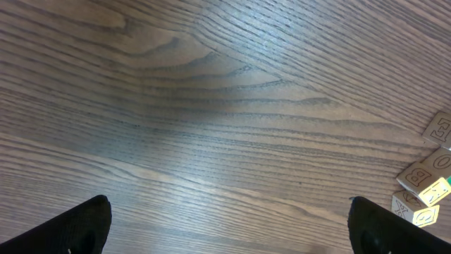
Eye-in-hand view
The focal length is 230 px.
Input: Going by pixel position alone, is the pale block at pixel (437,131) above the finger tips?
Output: Yes.
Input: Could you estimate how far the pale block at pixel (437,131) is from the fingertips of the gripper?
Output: That's about 10 inches.
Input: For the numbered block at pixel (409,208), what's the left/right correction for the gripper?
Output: Estimate: 8 inches right.
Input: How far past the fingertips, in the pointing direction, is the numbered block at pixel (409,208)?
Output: About 5 inches.
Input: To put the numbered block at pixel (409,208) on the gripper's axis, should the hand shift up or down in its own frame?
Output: Move the gripper down.
